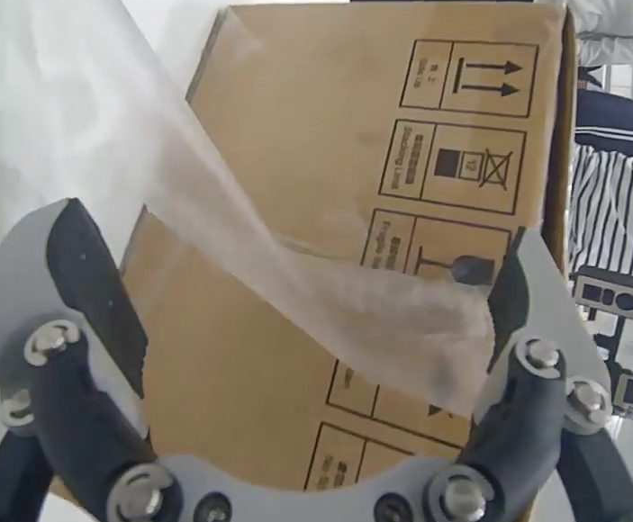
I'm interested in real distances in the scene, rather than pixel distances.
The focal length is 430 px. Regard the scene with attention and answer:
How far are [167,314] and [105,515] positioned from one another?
11.4cm

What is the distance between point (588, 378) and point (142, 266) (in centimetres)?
15.9

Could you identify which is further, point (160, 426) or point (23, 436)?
point (160, 426)

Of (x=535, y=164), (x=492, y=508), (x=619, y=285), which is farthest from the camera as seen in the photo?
(x=619, y=285)

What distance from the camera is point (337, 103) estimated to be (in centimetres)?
17.5

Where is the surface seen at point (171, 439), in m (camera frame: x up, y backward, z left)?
(-0.064, -0.160, 0.052)

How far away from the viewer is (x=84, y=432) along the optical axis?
6.9 centimetres

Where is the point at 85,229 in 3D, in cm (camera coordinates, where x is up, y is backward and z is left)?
(0.8, -10.4, 5.7)

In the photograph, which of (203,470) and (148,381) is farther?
(148,381)

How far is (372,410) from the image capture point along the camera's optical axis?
14.5 cm

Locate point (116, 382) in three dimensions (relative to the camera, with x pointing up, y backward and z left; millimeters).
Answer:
(-23, -81, 37)

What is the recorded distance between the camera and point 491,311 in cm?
11.4

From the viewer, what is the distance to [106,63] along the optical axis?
0.509 ft

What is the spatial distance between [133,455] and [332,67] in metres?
0.164

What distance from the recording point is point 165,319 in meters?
0.172

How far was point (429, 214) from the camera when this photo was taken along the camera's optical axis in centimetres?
15.4

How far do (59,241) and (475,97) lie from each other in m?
0.147

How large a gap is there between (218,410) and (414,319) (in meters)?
0.076

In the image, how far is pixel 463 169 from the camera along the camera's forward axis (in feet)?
0.506

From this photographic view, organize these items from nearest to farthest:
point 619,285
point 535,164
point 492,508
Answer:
point 492,508, point 535,164, point 619,285

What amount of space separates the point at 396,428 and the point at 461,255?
0.197 ft

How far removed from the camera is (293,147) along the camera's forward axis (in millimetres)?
175

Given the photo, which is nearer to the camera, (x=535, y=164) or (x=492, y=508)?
(x=492, y=508)
